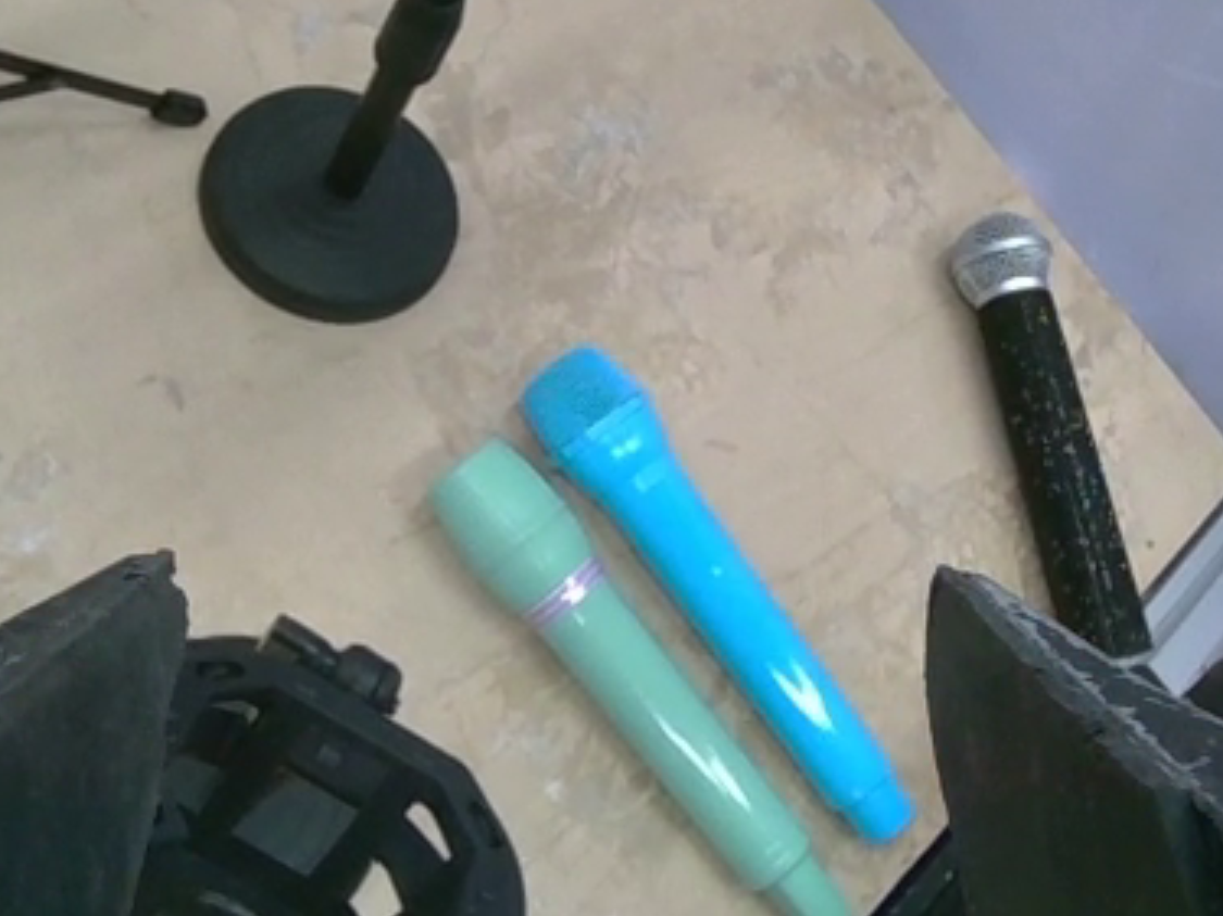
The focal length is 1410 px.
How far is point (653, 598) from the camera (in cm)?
59.0
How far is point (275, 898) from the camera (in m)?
0.300
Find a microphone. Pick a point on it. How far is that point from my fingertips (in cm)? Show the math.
Where the fingertips would meet: pixel (556, 592), depth ≈ 14.8 cm
Microphone: pixel (585, 399), depth ≈ 56.8 cm
Ahead = object depth - fingertip depth = 56.8 - 14.8 = 42.0 cm
Right of the fingertips ≈ -1.1 cm
Down from the fingertips ≈ -0.9 cm
Total distance = sqrt(ahead^2 + right^2 + down^2) = sqrt(42.0^2 + (-1.1)^2 + (-0.9)^2) = 42.0 cm
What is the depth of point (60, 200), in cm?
55.3
